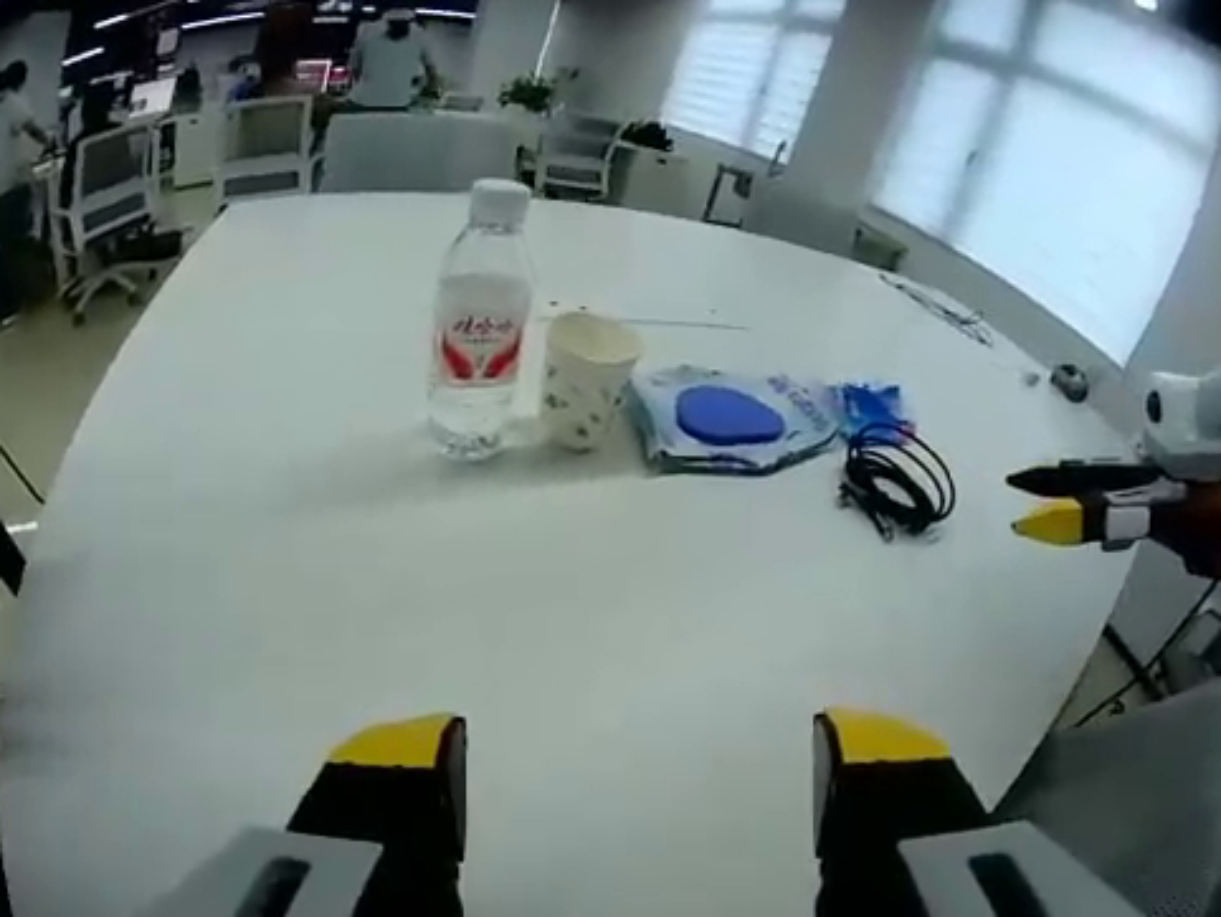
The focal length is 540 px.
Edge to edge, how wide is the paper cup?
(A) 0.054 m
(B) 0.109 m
(A)
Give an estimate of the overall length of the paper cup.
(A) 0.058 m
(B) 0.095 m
(B)
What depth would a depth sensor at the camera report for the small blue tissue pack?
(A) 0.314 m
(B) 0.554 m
(B)
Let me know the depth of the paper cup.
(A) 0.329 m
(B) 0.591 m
(A)
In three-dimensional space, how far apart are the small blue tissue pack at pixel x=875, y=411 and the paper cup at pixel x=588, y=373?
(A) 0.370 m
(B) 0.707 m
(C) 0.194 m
(A)
